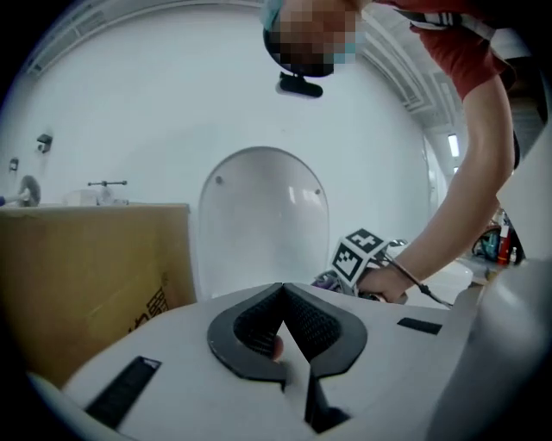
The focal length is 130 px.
[request] What depth does the camera see pixel (318,233) at? Answer in a sentence.
[reply] That's 37.2 cm.
[request] What depth does the camera see pixel (189,291) at? Answer in a sentence.
[reply] That's 38.5 cm.
[request] What depth does the camera see pixel (317,214) at? Answer in a sentence.
[reply] That's 36.7 cm.
[request] What depth does the camera see pixel (269,189) at? Answer in a sentence.
[reply] That's 32.4 cm.
[request] What depth does the camera see pixel (259,100) at? Answer in a sentence.
[reply] That's 46.6 cm.
[request] What depth does the camera see pixel (378,224) at? Answer in a sentence.
[reply] That's 84.3 cm.
[request] What's the 3D distance pixel (318,233) to pixel (269,189)? Tell me briefly.
[reply] Somewhere around 19.2 cm.
[request] What's the distance to pixel (206,172) from the camera position? Answer in a sentence.
[reply] The camera is 45.7 cm from pixel (206,172).
